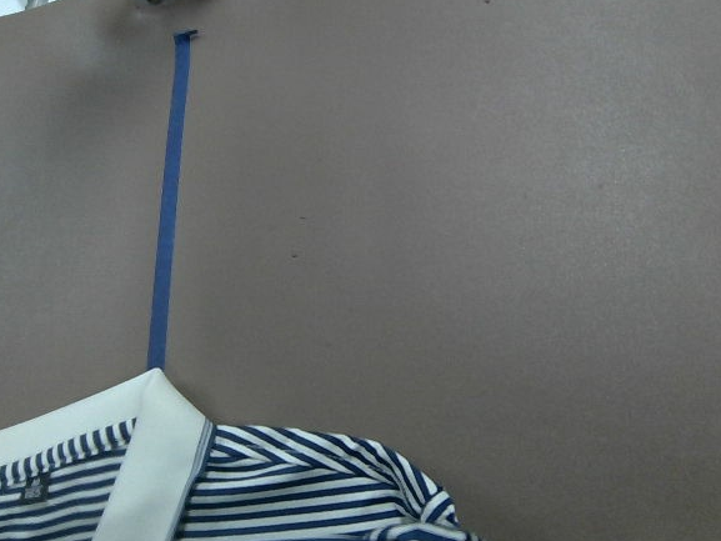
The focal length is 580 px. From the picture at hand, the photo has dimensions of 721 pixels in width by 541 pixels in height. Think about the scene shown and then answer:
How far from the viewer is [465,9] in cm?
31.9

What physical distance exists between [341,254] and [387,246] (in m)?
0.024

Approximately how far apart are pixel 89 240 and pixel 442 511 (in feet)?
0.792

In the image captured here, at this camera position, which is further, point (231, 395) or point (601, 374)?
point (231, 395)

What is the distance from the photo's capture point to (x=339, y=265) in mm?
287

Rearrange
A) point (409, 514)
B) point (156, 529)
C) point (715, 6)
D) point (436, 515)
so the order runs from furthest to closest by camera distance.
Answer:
1. point (715, 6)
2. point (156, 529)
3. point (409, 514)
4. point (436, 515)

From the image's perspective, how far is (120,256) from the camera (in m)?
0.320

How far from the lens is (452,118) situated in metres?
0.299

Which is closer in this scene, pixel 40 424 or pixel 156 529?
pixel 156 529

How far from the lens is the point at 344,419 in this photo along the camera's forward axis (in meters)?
0.261

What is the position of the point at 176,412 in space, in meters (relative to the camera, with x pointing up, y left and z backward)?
(-0.067, 0.086, -0.272)

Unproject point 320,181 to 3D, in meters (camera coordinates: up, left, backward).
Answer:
(0.047, 0.021, -0.305)

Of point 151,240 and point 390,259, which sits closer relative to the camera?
point 390,259

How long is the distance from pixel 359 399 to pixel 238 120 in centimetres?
17.5

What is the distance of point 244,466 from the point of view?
26.0 centimetres

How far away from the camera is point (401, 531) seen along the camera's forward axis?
172 millimetres

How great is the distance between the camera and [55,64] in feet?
1.258

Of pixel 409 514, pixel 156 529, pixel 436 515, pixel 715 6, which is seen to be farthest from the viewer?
pixel 715 6

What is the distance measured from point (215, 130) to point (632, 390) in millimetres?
254

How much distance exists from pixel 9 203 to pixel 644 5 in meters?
0.377

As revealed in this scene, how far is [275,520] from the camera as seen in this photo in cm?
25.0

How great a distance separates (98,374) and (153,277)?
0.056 meters

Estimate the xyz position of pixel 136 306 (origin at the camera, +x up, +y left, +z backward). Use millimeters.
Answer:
(-19, 118, -307)
